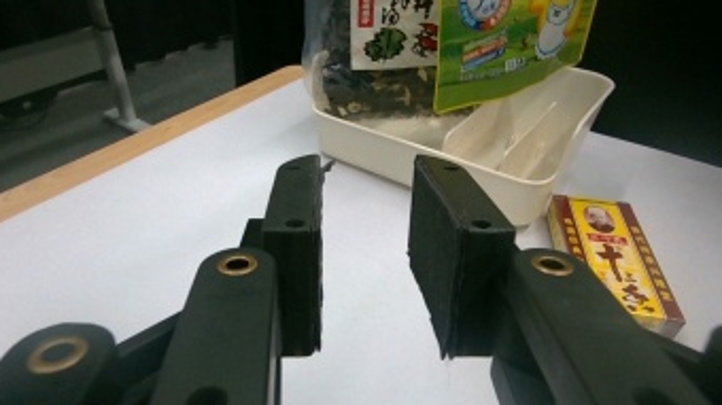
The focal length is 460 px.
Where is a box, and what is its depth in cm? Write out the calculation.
Pixel: (595, 227)
Opposite edges: (559, 195), (674, 299)
Apparent size = sqrt((674 - 559)^2 + (299 - 195)^2) = 155 px
Actual size ≈ 11.1 cm
Depth = focal length * actual size / apparent size = 460 * 11.1 / 155 = 32.9 cm
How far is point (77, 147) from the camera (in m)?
1.743
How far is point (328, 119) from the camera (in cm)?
41.5
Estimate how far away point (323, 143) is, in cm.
44.2
